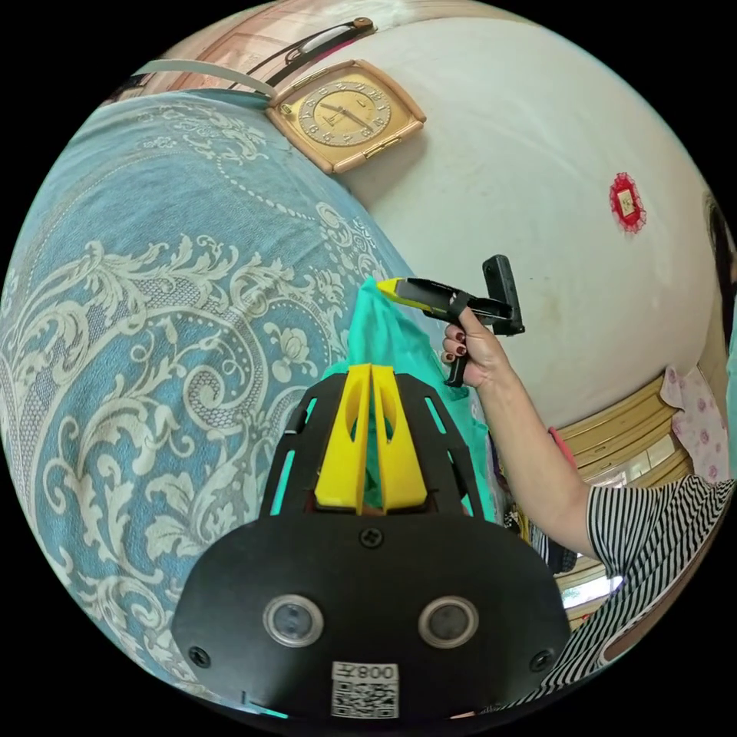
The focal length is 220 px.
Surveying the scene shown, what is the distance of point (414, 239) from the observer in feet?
3.202

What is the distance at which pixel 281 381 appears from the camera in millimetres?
242

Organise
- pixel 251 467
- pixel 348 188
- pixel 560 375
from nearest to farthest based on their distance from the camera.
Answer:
pixel 251 467
pixel 348 188
pixel 560 375

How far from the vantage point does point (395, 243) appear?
100.4cm

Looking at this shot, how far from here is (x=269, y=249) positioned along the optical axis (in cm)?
29.4

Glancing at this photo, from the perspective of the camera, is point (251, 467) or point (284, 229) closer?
point (251, 467)

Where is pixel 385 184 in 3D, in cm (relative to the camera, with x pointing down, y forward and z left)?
(-90.7, 78.6, -6.6)

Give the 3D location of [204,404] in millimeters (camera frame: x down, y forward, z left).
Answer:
(25, 159, 150)

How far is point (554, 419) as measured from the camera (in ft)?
6.152

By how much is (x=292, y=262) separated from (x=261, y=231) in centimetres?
8.1

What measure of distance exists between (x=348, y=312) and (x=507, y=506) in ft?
5.178

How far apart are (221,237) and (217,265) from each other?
5.8cm

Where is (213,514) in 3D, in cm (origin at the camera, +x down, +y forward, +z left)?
(11.4, 12.7, 13.0)

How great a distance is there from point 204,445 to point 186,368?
7.1cm

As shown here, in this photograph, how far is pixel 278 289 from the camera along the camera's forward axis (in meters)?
0.286

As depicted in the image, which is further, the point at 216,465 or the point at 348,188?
the point at 348,188

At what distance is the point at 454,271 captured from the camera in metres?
1.062

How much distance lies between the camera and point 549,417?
72.74 inches

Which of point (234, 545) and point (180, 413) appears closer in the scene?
point (234, 545)

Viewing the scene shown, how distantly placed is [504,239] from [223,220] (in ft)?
4.007

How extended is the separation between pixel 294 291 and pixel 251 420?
0.713 ft

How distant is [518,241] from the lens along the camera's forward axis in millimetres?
859

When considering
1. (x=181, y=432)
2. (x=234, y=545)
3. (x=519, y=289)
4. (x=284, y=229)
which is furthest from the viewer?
(x=519, y=289)
